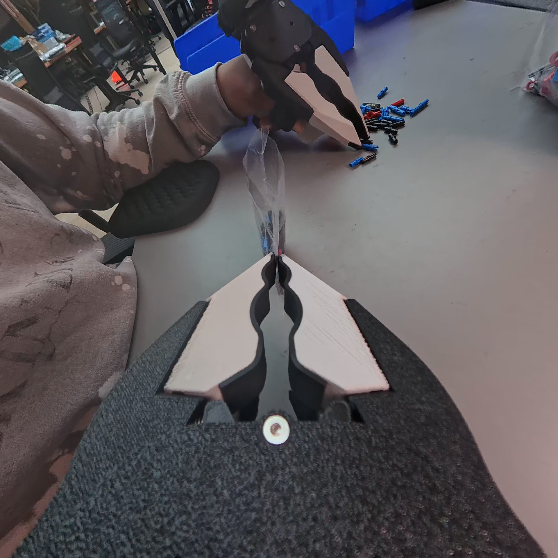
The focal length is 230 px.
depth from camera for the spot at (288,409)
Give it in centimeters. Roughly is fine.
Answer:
approx. 16 centimeters
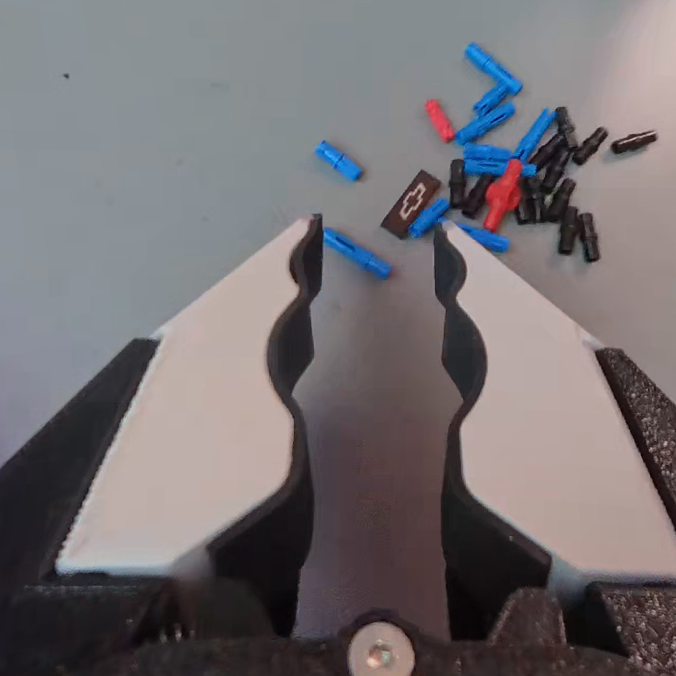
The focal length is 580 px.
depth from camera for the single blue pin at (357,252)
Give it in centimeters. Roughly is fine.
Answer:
approx. 17 centimeters
